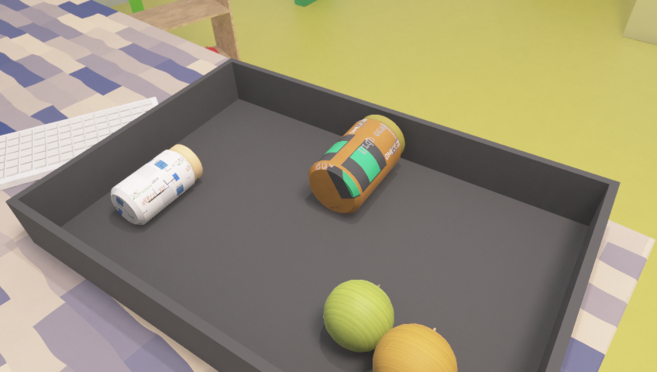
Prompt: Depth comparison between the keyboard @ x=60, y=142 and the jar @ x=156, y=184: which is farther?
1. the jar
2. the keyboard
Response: 2. the keyboard

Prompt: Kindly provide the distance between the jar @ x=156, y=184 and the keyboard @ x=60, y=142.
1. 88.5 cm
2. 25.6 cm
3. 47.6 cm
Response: 2. 25.6 cm

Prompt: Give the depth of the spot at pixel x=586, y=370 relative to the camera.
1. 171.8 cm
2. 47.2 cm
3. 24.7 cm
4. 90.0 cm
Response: 2. 47.2 cm

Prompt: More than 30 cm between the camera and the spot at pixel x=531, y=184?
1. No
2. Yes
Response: 2. Yes

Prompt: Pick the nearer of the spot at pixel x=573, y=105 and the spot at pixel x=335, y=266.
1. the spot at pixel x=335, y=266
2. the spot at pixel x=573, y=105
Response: 1. the spot at pixel x=335, y=266

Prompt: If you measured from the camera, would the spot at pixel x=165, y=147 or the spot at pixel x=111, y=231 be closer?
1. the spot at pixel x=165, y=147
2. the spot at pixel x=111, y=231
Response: 2. the spot at pixel x=111, y=231

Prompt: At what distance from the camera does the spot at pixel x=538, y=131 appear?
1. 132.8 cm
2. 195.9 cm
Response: 2. 195.9 cm

